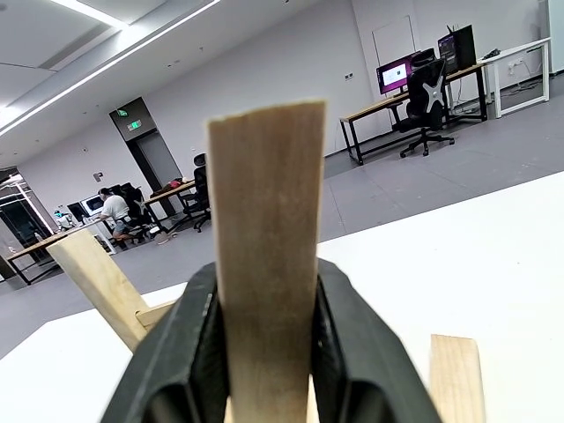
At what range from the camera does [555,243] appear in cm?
29.5

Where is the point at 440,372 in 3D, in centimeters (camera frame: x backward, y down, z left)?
(-22.3, 11.4, -13.6)

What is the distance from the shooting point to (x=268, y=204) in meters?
0.06

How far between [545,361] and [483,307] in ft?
0.23

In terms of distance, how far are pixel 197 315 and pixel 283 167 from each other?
0.04 m

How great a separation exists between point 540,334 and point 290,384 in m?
0.26

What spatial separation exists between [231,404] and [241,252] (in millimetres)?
48

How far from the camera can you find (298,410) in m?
0.08

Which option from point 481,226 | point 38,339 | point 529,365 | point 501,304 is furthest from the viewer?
point 38,339

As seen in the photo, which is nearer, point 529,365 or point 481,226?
point 529,365

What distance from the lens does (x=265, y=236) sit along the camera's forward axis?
0.203ft

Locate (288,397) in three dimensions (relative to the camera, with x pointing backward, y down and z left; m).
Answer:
(-0.077, 0.047, -0.003)

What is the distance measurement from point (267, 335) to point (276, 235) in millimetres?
27

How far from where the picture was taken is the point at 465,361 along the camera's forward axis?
222 millimetres

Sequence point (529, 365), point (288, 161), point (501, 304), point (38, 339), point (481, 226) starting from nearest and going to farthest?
point (288, 161) → point (529, 365) → point (501, 304) → point (481, 226) → point (38, 339)

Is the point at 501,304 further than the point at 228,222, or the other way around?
the point at 501,304

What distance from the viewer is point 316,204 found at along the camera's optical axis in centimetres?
6.1

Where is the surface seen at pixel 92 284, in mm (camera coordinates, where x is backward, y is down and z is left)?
(-231, 42, 158)

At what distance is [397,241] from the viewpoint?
414 mm

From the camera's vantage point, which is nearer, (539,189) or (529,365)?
(529,365)

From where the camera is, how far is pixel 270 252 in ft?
0.21

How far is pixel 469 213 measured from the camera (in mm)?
407

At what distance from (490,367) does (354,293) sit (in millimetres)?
224
